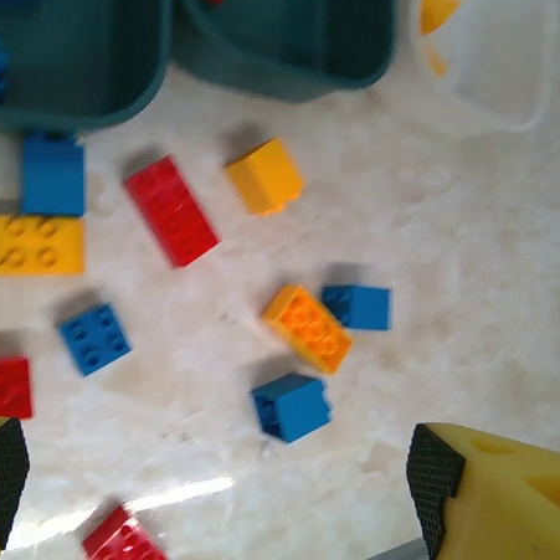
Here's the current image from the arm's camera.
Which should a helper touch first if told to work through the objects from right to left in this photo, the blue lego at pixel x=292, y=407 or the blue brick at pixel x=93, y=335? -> The blue lego.
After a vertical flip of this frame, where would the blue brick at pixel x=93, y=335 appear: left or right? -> Left.
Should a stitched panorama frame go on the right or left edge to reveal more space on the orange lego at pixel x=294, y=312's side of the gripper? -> Right.
